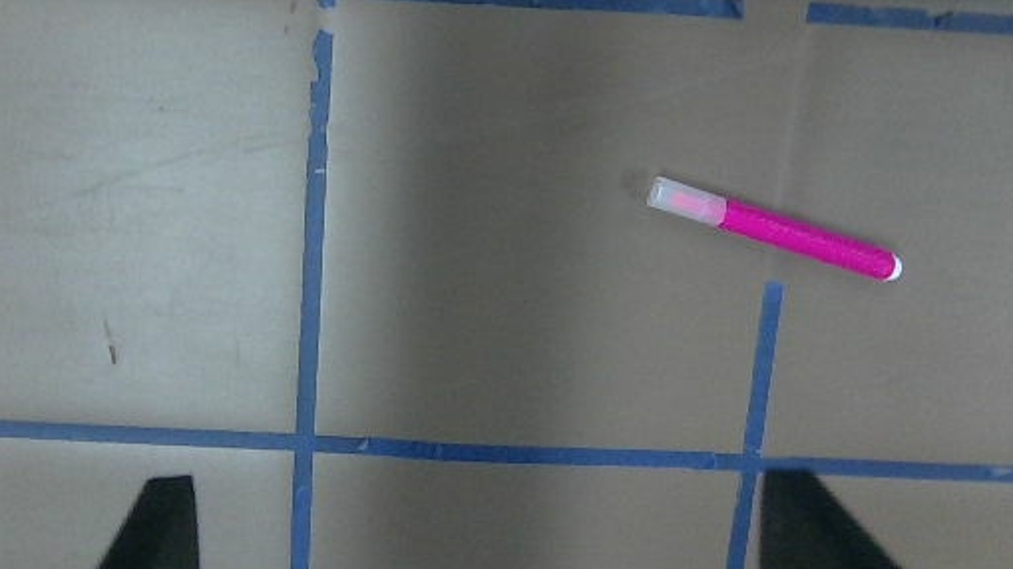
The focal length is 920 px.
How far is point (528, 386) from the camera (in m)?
0.492
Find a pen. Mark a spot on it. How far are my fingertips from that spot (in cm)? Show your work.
Where the fingertips would meet: at (472, 491), depth ≈ 16.0 cm
Pen: at (775, 231), depth ≈ 46.6 cm
Forward = object depth - fingertip depth = 46.6 - 16.0 = 30.6 cm
Right of the fingertips ≈ 17.6 cm
Down from the fingertips ≈ -2.2 cm
Total distance = sqrt(forward^2 + right^2 + down^2) = sqrt(30.6^2 + 17.6^2 + (-2.2)^2) = 35.4 cm
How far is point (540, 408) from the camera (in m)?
0.494
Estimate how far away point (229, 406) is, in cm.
49.3
